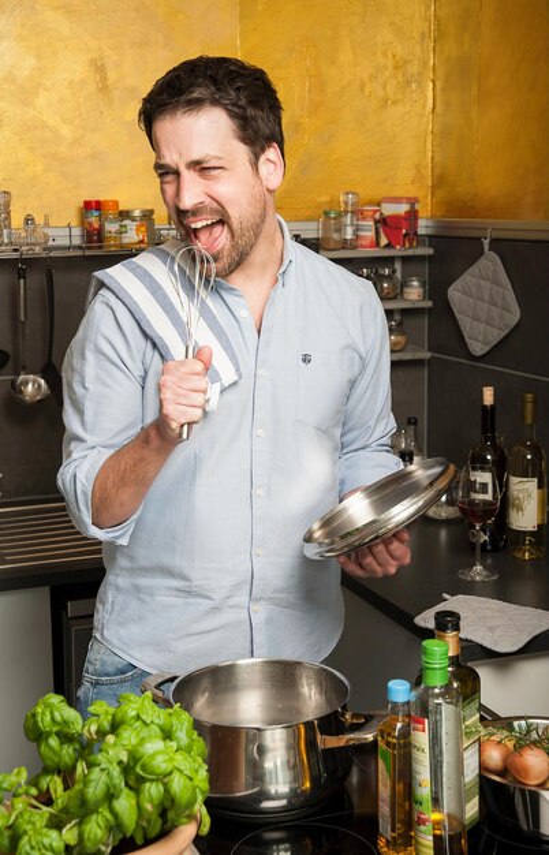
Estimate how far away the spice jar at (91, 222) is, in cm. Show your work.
Edges: (91, 199), (92, 245)
Real span ≈ 11.4 cm
Apparent span = √((92 − 91)² + (245 − 199)²) = 46 px
Focal length ≈ 1210 px
Distance = focal length × real span / apparent span = 1210 × 11.4 / 46 = 299.9 cm
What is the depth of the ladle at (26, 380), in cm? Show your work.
Edges: (18, 262), (44, 399)
Real span ≈ 34.7 cm
Apparent span = √((44 − 18)² + (399 − 262)²) = 139 px
Distance = focal length × real span / apparent span = 1210 × 34.7 / 139 = 302.1 cm
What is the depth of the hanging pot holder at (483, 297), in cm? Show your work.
Edges: (487, 236), (475, 356)
Real span ≈ 30.8 cm
Apparent span = √((487 − 475)² + (356 − 236)²) = 121 px
Distance = focal length × real span / apparent span = 1210 × 30.8 / 121 = 308.0 cm
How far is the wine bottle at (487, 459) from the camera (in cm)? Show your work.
Edges: (487, 386), (486, 551)
Real span ≈ 36.6 cm
Apparent span = √((487 − 486)² + (551 − 386)²) = 165 px
Distance = focal length × real span / apparent span = 1210 × 36.6 / 165 = 268.4 cm
